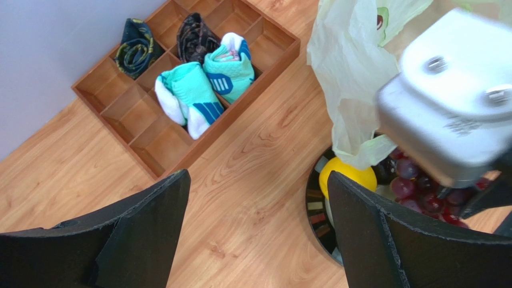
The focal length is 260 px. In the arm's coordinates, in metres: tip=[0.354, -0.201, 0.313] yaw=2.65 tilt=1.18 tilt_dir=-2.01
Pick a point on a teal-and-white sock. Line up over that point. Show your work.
Teal-and-white sock: pixel (184, 80)
Spot straight below the gripper: (279, 210)
Error right in the image ≈ -0.142 m
Error up in the image ≈ 0.191 m
Image right, in the arm's axes = (cos(yaw), sin(yaw)) = (cos(2.65), sin(2.65)) = (-0.882, 0.472)
Image up, in the arm's axes = (-sin(yaw), cos(yaw)) = (-0.472, -0.882)
Move = error right × image right + error up × image up = -0.142 × (-0.882, 0.472) + 0.191 × (-0.472, -0.882) = (0.035, -0.235) m
Goal = tip + move = (0.354, -0.201) + (0.035, -0.235) = (0.389, -0.436) m
Distance to move = √(0.035² + (-0.235)²) = 0.238 m
Lined up before moving (within 0.02 m)? 0.238 ≥ 0.02, so no
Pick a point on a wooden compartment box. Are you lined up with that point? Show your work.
Wooden compartment box: pixel (120, 97)
Spot straight below the gripper: (279, 210)
Error right in the image ≈ -0.283 m
Error up in the image ≈ 0.194 m
Image right, in the arm's axes = (cos(yaw), sin(yaw)) = (cos(2.65), sin(2.65)) = (-0.882, 0.472)
Image up, in the arm's axes = (-sin(yaw), cos(yaw)) = (-0.472, -0.882)
Move = error right × image right + error up × image up = -0.283 × (-0.882, 0.472) + 0.194 × (-0.472, -0.882) = (0.158, -0.305) m
Goal = tip + move = (0.354, -0.201) + (0.158, -0.305) = (0.512, -0.506) m
Distance to move = √(0.158² + (-0.305)²) = 0.343 m
Lined up (within 0.02 m)? 0.343 ≥ 0.02, so no
